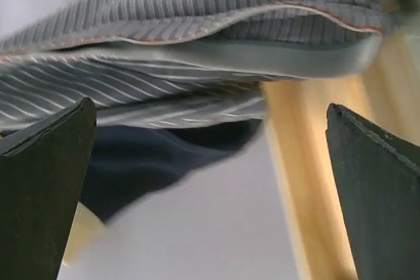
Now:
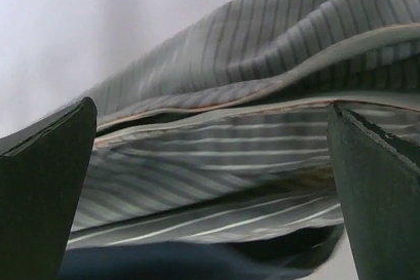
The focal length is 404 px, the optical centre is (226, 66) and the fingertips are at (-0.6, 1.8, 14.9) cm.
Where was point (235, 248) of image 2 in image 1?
[173, 133]
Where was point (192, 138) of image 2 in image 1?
[143, 58]
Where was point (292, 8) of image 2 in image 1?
out of view
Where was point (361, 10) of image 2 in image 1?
out of view
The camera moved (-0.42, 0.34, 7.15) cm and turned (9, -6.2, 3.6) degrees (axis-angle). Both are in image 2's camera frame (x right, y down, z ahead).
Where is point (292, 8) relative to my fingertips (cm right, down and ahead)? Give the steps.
In image 1: out of view, so can't triangulate
Estimated depth ≈ 20.3 cm
Right of the camera = (x - centre x) · depth / focal length = (292 - 226) · 20.3 / 404 = 3.3 cm
Down from the camera = (y - centre y) · depth / focal length = (8 - 66) · 20.3 / 404 = -2.9 cm
From the fingertips = (right, down, depth) - fingertips = (3.3, -2.9, 20.3) - (-0.6, 1.8, 14.9) = (3.9, -4.7, 5.4) cm
Between the fingers? no
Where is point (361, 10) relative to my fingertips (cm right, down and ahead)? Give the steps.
In image 1: out of view, so can't triangulate
Estimated depth ≈ 18.4 cm
Right of the camera = (x - centre x) · depth / focal length = (361 - 226) · 18.4 / 404 = 6.1 cm
Down from the camera = (y - centre y) · depth / focal length = (10 - 66) · 18.4 / 404 = -2.6 cm
From the fingertips = (right, down, depth) - fingertips = (6.1, -2.6, 18.4) - (-0.6, 1.8, 14.9) = (6.7, -4.4, 3.5) cm
Between the fingers? no
